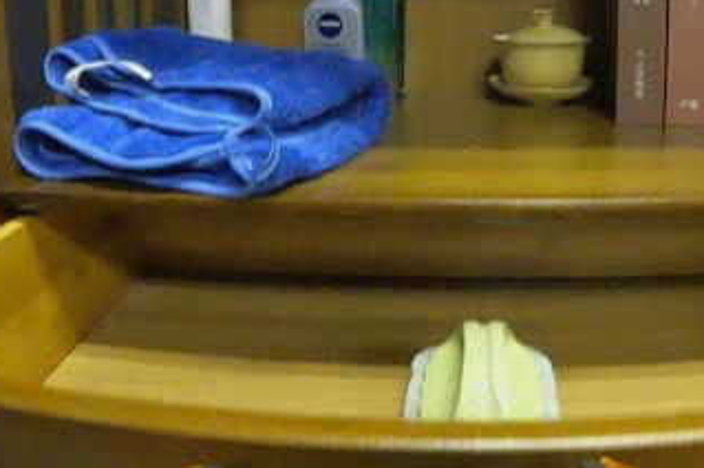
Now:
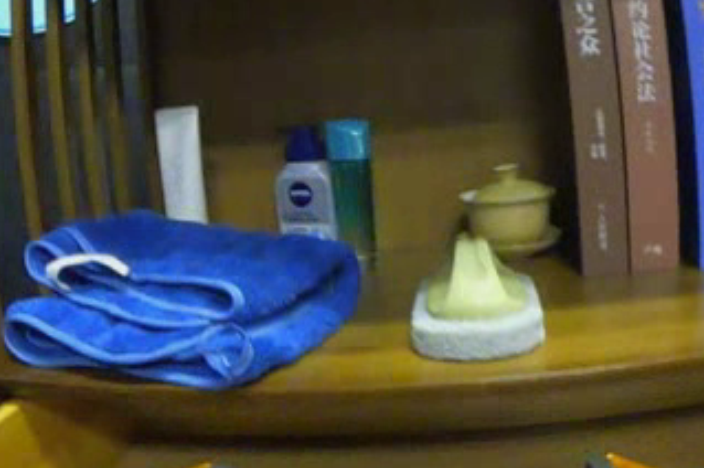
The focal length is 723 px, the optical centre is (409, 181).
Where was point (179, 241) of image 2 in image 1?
[205, 54]
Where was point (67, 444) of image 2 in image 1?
[71, 270]
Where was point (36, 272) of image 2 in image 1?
[54, 80]
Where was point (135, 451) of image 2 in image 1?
[142, 285]
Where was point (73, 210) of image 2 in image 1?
[98, 27]
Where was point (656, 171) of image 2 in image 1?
[699, 23]
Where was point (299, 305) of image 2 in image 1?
[326, 120]
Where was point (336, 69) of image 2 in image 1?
out of view
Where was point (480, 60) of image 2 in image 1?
out of view
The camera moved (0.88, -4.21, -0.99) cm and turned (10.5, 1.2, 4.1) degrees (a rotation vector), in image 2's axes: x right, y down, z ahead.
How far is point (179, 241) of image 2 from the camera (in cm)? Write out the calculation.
Same point in image 1: (205, 54)
Lens distortion: too large to triangulate
Depth by eye ≈ 45.3 cm
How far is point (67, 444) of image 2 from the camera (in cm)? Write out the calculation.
Same point in image 1: (71, 270)
Lens distortion: too large to triangulate
Depth by eye ≈ 39.8 cm
